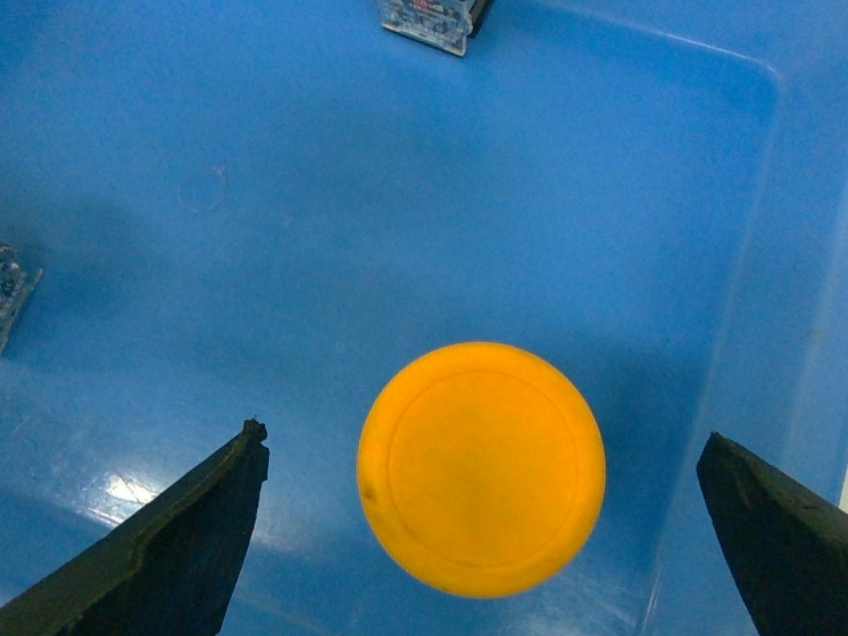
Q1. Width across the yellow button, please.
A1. About 0.038 m

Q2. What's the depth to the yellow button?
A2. About 0.079 m

